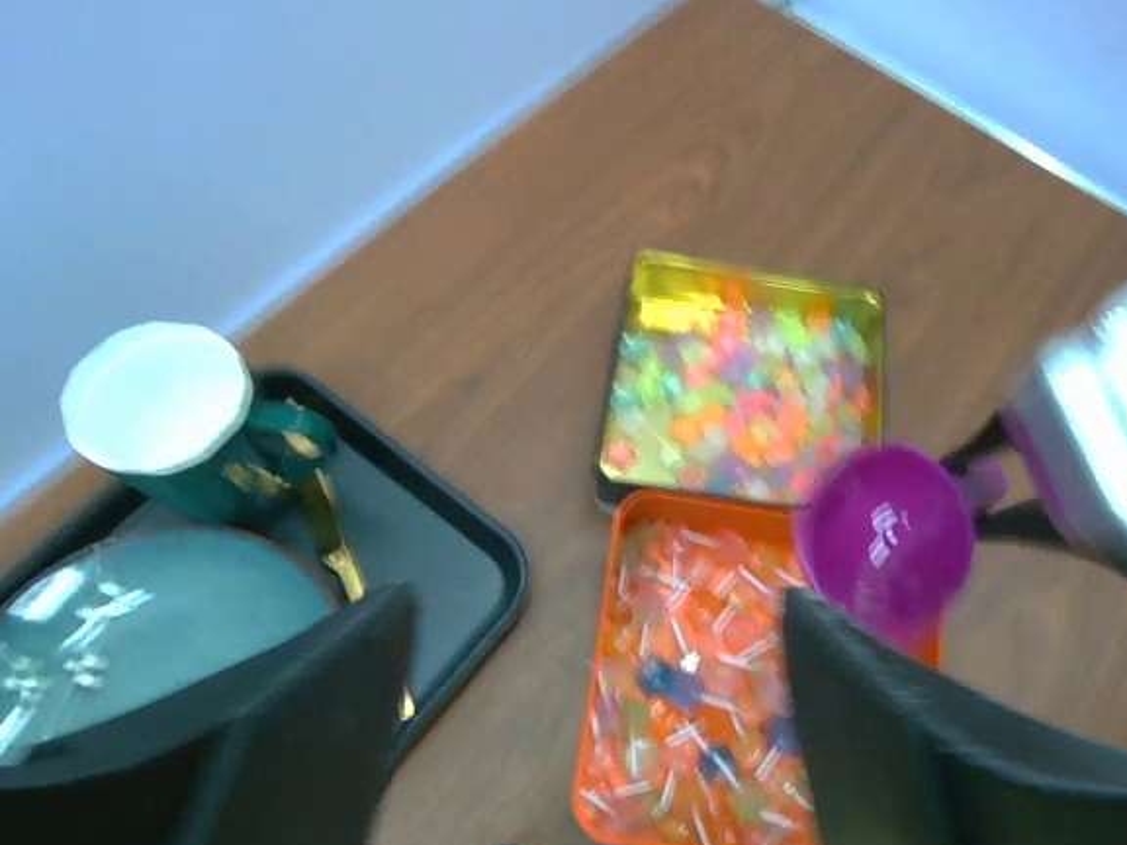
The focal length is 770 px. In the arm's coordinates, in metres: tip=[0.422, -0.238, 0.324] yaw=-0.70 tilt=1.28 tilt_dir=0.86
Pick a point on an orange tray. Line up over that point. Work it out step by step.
Orange tray: at (689, 771)
Going straight down, the gripper lands at: (594, 746)
Gap right in the picture ≈ 0.054 m
Gap up in the picture ≈ -0.012 m
Picture right, in the arm's axes = (cos(yaw), sin(yaw)) = (cos(-0.70), sin(-0.70)) = (0.765, -0.644)
Picture up, in the arm's axes = (-sin(yaw), cos(yaw)) = (0.644, 0.765)
Move = gap right × picture right + gap up × picture up = 0.054 × (0.765, -0.644) + (-0.012) × (0.644, 0.765) = (0.034, -0.044) m
Target = tip + move = (0.422, -0.238) + (0.034, -0.044) = (0.456, -0.282) m
Length of the move = √(0.034² + (-0.044)²) = 0.056 m
Lined up already (within 0.02 m)? 0.056 ≥ 0.02, so no
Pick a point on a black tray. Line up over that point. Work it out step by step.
Black tray: at (415, 531)
Going straight down, the gripper lands at: (594, 746)
Gap right in the picture ≈ -0.113 m
Gap up in the picture ≈ 0.126 m
Picture right, in the arm's axes = (cos(yaw), sin(yaw)) = (cos(-0.70), sin(-0.70)) = (0.765, -0.644)
Picture up, in the arm's axes = (-sin(yaw), cos(yaw)) = (0.644, 0.765)
Move = gap right × picture right + gap up × picture up = -0.113 × (0.765, -0.644) + 0.126 × (0.644, 0.765) = (-0.005, 0.169) m
Target = tip + move = (0.422, -0.238) + (-0.005, 0.169) = (0.417, -0.069) m
Length of the move = √((-0.005)² + 0.169²) = 0.169 m
Lined up already (within 0.02 m)? 0.169 ≥ 0.02, so no
